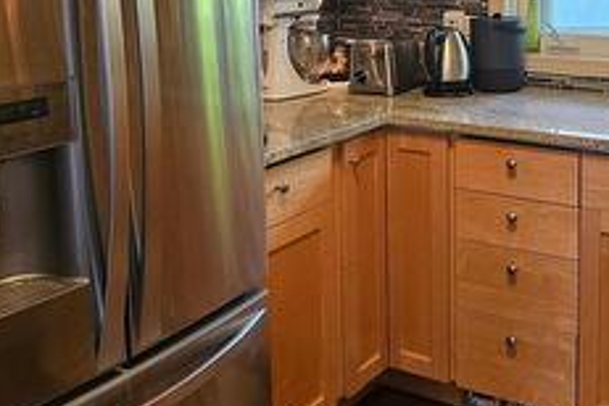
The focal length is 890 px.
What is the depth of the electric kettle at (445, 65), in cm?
264.8
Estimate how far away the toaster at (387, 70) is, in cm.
270.7
